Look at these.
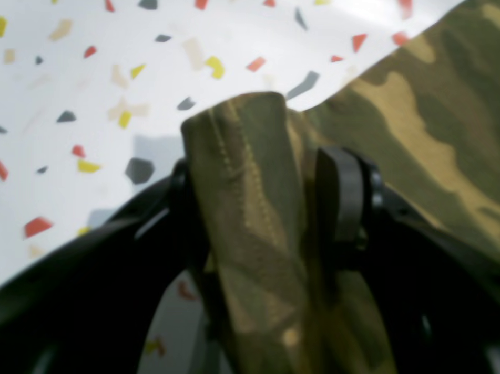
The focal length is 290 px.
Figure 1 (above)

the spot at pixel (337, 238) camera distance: 0.084 m
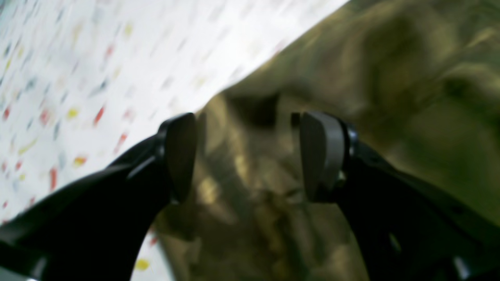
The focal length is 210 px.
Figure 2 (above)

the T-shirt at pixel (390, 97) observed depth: 0.140 m
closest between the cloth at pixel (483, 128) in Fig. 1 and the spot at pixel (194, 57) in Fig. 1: the cloth at pixel (483, 128) in Fig. 1
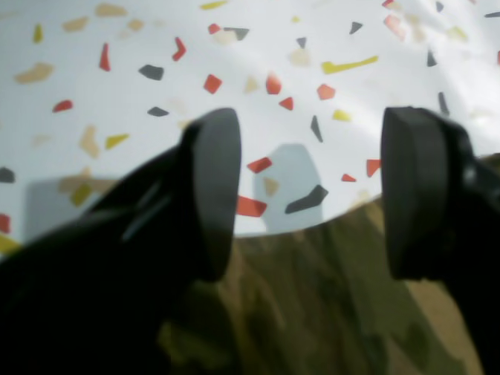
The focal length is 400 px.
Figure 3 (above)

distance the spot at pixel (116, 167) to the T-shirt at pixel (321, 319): 0.103 m
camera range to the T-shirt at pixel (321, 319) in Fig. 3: 0.153 m
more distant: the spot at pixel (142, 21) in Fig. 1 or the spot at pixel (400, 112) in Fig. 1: the spot at pixel (142, 21) in Fig. 1
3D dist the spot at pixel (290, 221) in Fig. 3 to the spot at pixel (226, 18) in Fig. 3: 0.105 m
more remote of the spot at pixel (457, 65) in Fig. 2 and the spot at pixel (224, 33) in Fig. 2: the spot at pixel (224, 33) in Fig. 2
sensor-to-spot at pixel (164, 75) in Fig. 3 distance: 0.190 m
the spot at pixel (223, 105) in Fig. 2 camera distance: 0.162 m
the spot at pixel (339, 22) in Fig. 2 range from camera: 0.153 m
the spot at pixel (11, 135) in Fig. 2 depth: 0.205 m
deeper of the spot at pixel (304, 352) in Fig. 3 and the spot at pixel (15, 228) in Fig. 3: the spot at pixel (15, 228) in Fig. 3
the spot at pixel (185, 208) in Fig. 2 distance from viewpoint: 0.161 m
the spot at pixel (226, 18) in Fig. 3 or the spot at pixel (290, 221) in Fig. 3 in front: the spot at pixel (290, 221) in Fig. 3
